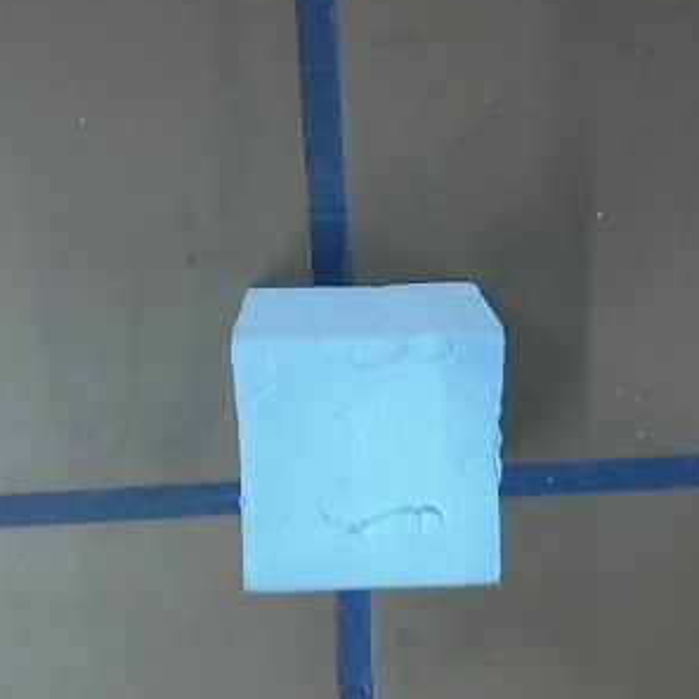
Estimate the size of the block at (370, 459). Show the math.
Actual size ≈ 6.8 cm
Endpoints: (365, 288), (374, 585)
Size in the image = √((374 − 365)² + (585 − 288)²) = 297 px
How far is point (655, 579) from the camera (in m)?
0.284
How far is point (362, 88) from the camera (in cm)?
24.6
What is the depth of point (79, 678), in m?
0.291
